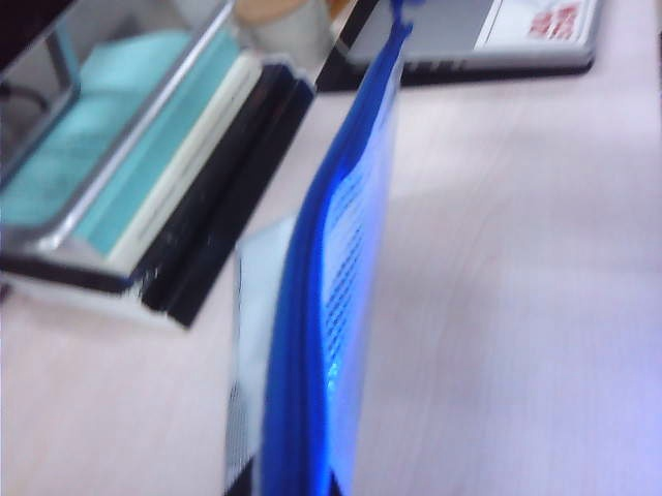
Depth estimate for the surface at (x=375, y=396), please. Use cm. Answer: Roughly 28.9 centimetres.
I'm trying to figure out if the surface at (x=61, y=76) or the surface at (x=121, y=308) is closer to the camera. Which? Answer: The surface at (x=121, y=308).
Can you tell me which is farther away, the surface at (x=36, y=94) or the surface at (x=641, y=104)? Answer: The surface at (x=36, y=94).
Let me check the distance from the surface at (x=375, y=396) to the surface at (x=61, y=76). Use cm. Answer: Roughly 41.1 centimetres.
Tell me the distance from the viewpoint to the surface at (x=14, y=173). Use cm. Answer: Roughly 40.5 centimetres.
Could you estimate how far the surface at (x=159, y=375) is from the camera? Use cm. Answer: Roughly 35.4 centimetres.
